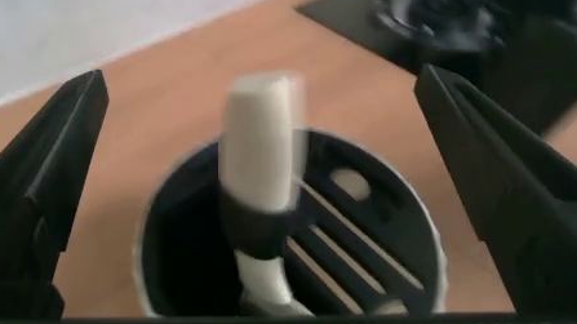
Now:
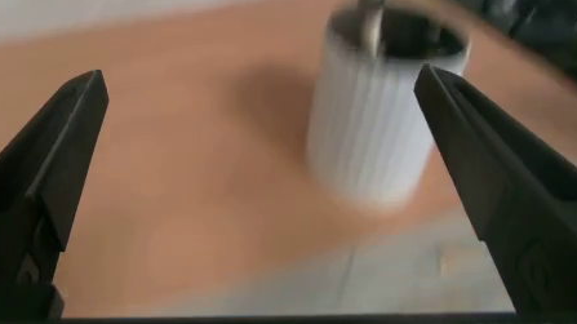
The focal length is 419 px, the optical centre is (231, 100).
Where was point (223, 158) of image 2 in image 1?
out of view
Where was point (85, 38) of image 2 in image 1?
out of view
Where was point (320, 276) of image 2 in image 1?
out of view
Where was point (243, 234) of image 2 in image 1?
out of view
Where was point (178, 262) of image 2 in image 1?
out of view
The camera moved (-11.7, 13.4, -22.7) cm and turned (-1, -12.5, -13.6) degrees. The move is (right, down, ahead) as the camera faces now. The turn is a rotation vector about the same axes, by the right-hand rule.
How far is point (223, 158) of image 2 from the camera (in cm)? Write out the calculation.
Same point in image 1: out of view, so can't triangulate
Estimated depth ≈ 54.6 cm
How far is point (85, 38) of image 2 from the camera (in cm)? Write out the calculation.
Same point in image 1: out of view, so can't triangulate
Estimated depth ≈ 75.9 cm
